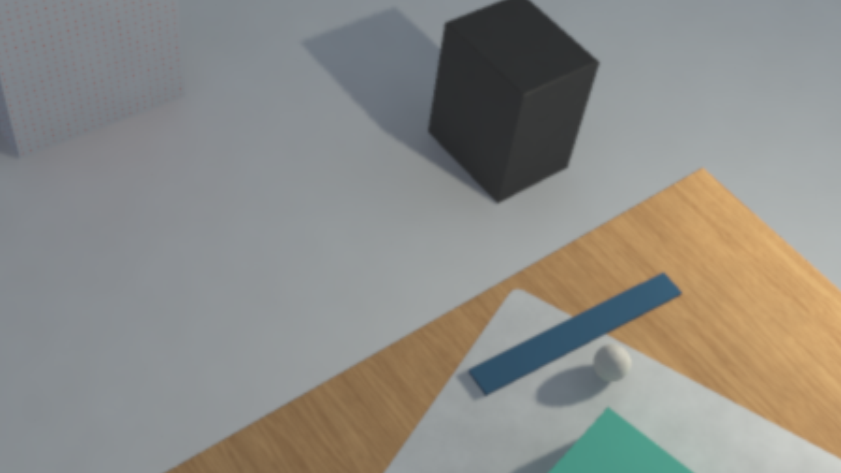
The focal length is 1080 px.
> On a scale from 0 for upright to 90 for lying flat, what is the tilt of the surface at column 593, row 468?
Approx. 90 deg.
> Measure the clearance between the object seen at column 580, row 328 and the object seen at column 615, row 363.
Approx. 1 inch.
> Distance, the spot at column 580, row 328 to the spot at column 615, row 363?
Approx. 3 inches.
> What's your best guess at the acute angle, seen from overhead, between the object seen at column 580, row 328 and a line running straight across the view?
Approx. 32 deg.
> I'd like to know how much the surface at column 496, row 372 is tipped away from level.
Approx. 0 deg.
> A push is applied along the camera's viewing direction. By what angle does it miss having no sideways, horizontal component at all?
Approx. 40 deg.
